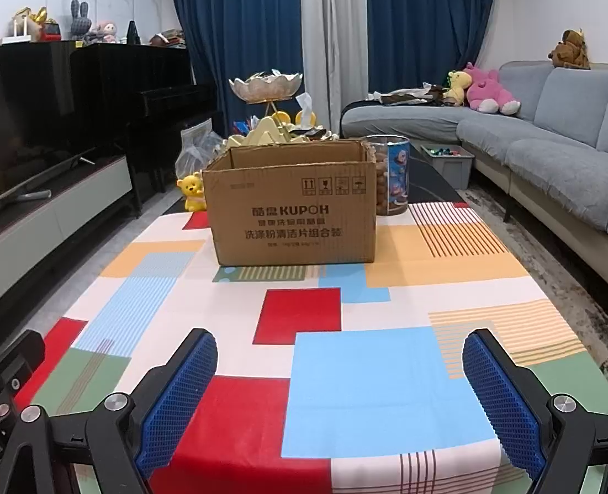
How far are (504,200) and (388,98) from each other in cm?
107.3

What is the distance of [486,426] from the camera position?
0.745 feet

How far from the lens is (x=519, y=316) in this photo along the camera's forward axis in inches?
13.36

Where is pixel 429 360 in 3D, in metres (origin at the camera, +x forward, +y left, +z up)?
(0.310, -0.122, -0.114)

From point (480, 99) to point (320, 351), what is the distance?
2.500 meters

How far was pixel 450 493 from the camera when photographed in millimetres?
205

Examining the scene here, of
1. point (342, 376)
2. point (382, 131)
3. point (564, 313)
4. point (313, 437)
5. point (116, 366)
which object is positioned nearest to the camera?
point (313, 437)

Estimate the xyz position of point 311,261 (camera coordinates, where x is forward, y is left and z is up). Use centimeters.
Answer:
(49.0, -1.0, -2.1)

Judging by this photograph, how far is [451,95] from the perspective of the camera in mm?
2290

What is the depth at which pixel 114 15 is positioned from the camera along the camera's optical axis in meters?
1.838

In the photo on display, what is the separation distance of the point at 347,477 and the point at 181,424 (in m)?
0.193

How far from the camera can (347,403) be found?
27.8cm

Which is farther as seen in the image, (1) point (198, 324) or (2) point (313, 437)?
(1) point (198, 324)

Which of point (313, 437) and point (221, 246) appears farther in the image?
point (221, 246)

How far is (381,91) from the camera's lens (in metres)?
2.644

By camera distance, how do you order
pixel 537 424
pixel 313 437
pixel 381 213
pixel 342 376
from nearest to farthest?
pixel 537 424, pixel 313 437, pixel 342 376, pixel 381 213

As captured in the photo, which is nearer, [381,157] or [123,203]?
[381,157]

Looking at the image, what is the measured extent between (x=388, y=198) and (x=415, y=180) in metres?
0.235

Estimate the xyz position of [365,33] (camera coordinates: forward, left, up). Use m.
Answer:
(2.433, -0.477, 1.797)

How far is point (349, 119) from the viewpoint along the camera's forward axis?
2.103 m

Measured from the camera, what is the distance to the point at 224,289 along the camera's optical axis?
45.7 cm

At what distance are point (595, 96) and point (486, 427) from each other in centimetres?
196.5

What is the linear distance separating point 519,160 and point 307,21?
2.146 meters
